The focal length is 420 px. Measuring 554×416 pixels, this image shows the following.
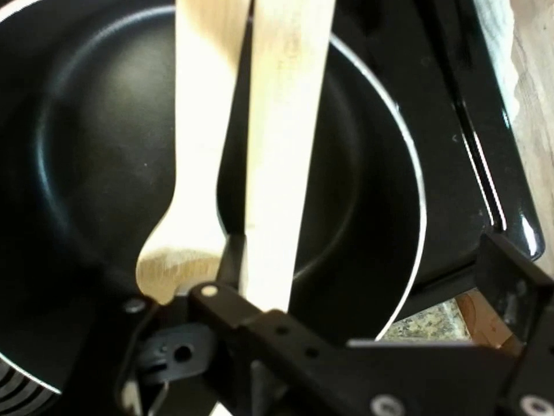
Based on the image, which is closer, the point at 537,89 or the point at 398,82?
the point at 398,82

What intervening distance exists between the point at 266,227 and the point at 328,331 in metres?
0.104

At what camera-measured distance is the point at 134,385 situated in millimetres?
85

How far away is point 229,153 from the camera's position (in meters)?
0.248

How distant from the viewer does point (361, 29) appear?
241mm

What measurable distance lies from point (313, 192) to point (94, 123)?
0.136m

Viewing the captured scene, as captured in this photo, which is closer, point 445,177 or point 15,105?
point 15,105

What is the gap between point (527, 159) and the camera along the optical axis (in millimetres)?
1238

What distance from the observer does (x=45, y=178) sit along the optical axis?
251 millimetres

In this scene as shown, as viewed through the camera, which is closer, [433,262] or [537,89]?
[433,262]

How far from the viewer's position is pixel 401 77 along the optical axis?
0.253 meters

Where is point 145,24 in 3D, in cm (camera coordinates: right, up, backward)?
(-7.0, 9.8, -22.7)

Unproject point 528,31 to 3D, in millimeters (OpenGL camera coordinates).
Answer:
(650, 455, -1084)

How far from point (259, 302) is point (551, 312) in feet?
0.358

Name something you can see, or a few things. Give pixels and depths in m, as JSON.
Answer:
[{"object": "pot", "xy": [0, 220], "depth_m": 0.220}, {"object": "wooden utensil", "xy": [197, 145], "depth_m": 0.170}, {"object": "cooking stick", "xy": [283, 145], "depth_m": 0.151}]

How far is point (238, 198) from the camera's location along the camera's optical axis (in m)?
0.257

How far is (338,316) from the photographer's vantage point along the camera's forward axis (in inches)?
9.58

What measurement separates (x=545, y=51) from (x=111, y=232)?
48.86 inches
